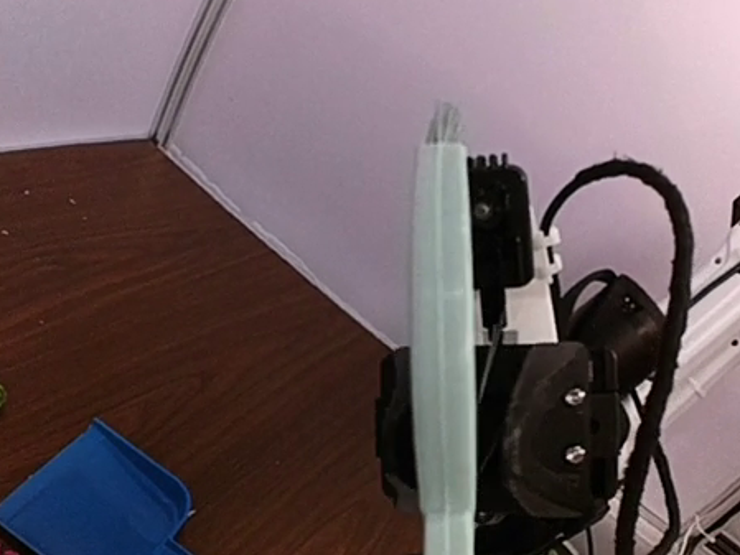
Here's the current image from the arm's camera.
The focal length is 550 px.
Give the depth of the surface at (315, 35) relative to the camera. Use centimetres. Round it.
72 centimetres

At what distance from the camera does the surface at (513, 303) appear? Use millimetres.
222 millimetres

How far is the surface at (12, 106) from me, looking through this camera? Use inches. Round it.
24 inches

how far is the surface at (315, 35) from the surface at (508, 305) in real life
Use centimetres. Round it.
62 centimetres

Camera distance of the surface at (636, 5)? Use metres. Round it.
0.52 metres

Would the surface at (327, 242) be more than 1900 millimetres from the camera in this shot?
No

